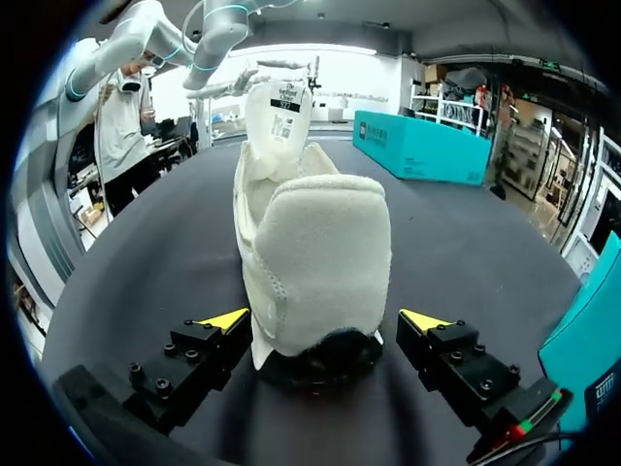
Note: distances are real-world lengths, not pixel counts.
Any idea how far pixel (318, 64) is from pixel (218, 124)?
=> Around 345.4 cm, point to point.
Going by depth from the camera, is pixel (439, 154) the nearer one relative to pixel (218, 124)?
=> Yes.
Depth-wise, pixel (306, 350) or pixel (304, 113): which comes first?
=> That would be pixel (306, 350).
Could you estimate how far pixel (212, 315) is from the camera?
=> The depth is 14.4 cm.
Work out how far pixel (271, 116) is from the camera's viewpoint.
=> It's roughly 16.4 cm from the lens.
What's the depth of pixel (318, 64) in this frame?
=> About 119.9 cm.
